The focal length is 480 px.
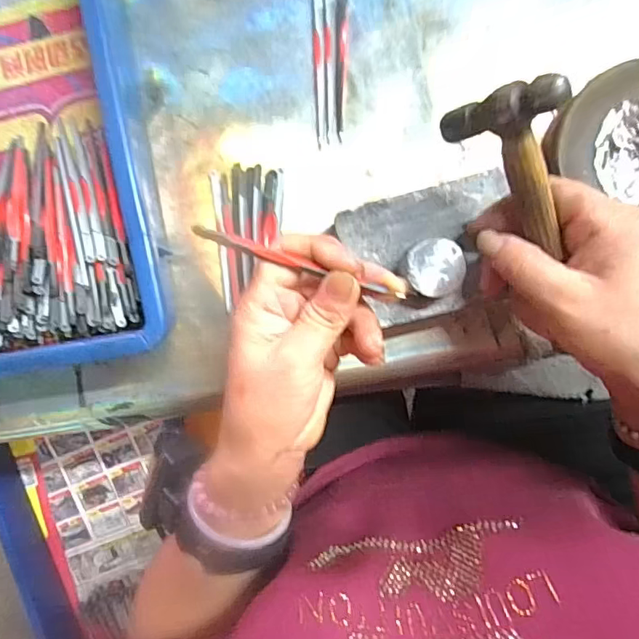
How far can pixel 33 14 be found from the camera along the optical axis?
13.86 inches

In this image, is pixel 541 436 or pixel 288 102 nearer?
pixel 288 102

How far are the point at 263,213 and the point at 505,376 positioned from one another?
224mm

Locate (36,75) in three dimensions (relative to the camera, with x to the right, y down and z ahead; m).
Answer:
(-0.212, -0.181, 0.354)

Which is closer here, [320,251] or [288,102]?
[320,251]

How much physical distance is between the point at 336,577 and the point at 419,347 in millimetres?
165

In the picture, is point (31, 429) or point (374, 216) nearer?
point (374, 216)

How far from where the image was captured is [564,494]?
30.9cm

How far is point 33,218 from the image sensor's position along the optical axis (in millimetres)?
320

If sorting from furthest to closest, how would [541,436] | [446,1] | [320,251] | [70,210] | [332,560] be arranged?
[541,436]
[446,1]
[70,210]
[332,560]
[320,251]

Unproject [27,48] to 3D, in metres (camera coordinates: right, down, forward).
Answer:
(-0.217, -0.199, 0.351)

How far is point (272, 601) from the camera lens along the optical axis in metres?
0.25

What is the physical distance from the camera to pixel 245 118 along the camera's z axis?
352mm

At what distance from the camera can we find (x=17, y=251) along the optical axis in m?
0.31

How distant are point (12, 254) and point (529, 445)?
0.49 m

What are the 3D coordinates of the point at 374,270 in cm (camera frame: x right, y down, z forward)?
(2.7, -2.4, 25.0)

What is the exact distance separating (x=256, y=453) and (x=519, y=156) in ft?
0.65

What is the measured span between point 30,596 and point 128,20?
70.6 centimetres

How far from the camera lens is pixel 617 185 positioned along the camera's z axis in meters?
0.33

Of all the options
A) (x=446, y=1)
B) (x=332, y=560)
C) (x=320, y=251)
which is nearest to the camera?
(x=320, y=251)

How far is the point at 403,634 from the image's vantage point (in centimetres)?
23.0

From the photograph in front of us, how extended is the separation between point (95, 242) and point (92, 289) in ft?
0.10

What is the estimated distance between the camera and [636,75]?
12.63 inches
